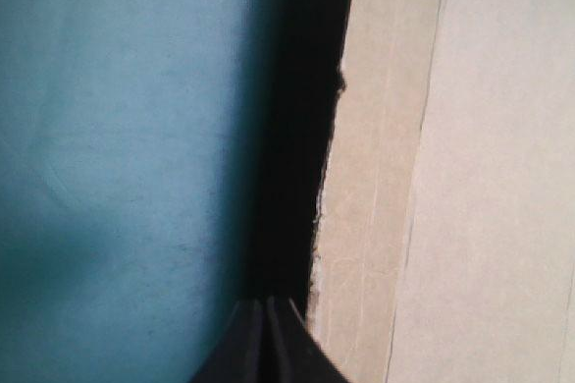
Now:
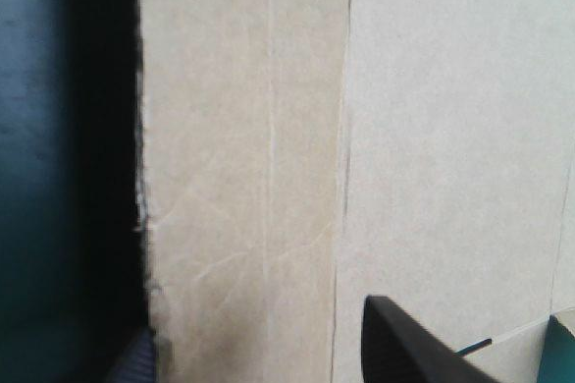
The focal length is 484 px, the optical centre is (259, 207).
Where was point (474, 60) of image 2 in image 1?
[500, 177]
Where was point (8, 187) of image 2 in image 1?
[224, 201]
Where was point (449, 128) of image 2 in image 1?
[481, 220]
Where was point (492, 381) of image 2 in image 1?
on the gripper
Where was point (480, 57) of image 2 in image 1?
[504, 175]
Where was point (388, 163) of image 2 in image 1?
[437, 236]
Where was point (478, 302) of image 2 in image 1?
[498, 367]
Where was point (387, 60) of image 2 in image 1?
[442, 166]
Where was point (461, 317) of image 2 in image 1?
[484, 377]
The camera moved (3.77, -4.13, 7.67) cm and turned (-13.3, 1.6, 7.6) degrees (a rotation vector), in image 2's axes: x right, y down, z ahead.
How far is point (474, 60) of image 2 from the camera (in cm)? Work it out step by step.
Match in image 1: (500, 177)
Lens distortion: small
With the camera's turn undone = (500, 177) rotated by (13.3, -1.6, -7.6) degrees = (481, 29)
Shift in y = 29 - 60 = -31 px
Pixels from centre = 29 - 207 = -178 px
Depth = (focal length × move down - pixels from centre × move ahead) / shift = (484 × (-4.13) - (-178) × 7.67) / (-31) = (-1998.92 - (-1365.26)) / (-31) = -633.66 / (-31) = 20.4 cm
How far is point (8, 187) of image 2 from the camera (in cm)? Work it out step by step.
Match in image 1: (224, 201)
Lens distortion: small
With the camera's turn undone = (224, 201) rotated by (13.3, -1.6, -7.6) degrees = (201, 92)
Shift in x = 201 - 8 = 193 px
Pixels from centre = 201 - 259 = -58 px
Depth = (focal length × move right - pixels from centre × move ahead) / shift = (484 × 3.77 - (-58) × 7.67) / 193 = (1824.68 - (-444.86)) / 193 = 2269.54 / 193 = 11.8 cm
